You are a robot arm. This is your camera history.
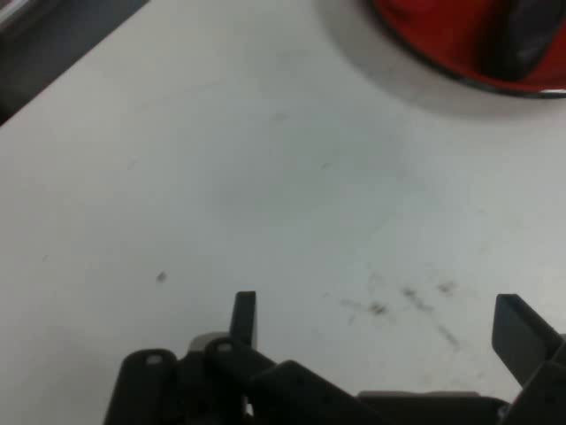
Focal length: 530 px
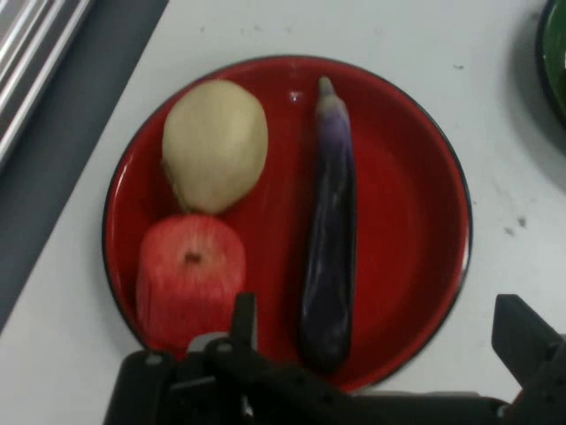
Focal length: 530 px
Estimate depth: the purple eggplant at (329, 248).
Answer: 34.7 centimeters
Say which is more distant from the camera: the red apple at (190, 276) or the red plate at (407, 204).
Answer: the red plate
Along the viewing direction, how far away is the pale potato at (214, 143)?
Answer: 34.6 centimeters
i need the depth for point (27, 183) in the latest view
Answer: 41.3 centimeters
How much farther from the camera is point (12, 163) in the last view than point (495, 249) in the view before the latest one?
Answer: 7.9 centimeters
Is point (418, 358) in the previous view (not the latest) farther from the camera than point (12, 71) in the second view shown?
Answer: no
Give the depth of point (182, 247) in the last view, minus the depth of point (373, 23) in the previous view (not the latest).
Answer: -5.6 centimeters
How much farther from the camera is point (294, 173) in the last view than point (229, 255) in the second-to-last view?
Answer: 5.6 centimeters
